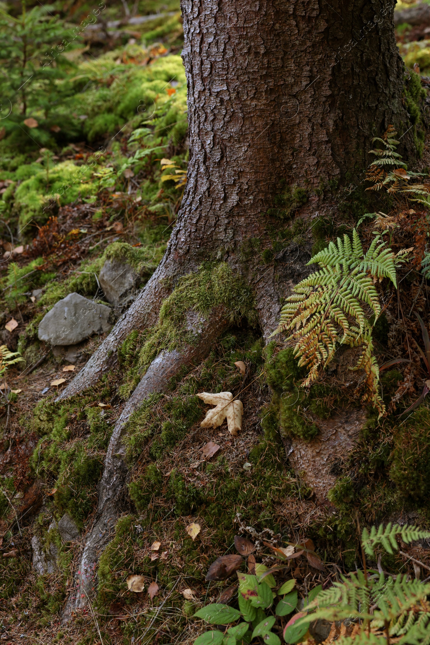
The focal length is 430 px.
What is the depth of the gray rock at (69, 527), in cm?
327.5
